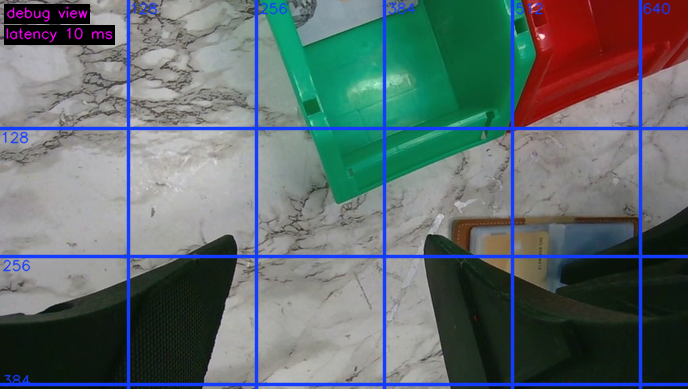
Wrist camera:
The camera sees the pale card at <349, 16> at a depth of 0.231 m.
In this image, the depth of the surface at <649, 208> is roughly 0.287 m.
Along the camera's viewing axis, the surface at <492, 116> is 0.210 m out.
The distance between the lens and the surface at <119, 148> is 0.227 m.
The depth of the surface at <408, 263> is 0.264 m.
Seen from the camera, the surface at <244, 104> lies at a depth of 0.235 m.
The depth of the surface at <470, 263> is 0.107 m.
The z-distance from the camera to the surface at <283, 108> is 0.238 m.
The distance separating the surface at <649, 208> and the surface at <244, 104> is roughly 0.330 m.
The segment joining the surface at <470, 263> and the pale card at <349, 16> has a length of 0.190 m.
